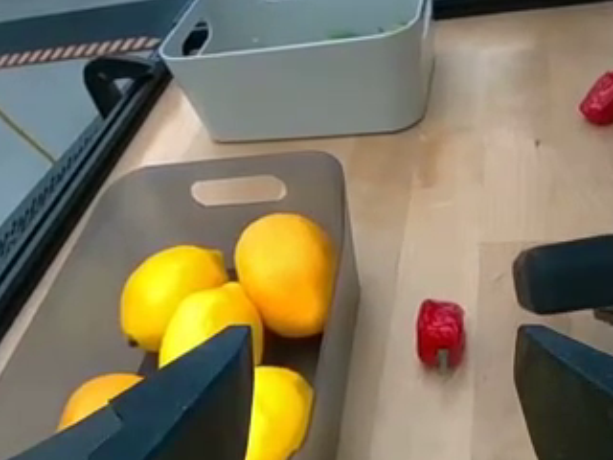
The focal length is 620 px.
- How far is the dark grey bin at [62, 365] from the fingertips, broken down into sideways, up-down and forward-back in m? A rough figure will do. Reply in plain English.
- It's 0.14 m to the left, 0.10 m down and 0.17 m forward.
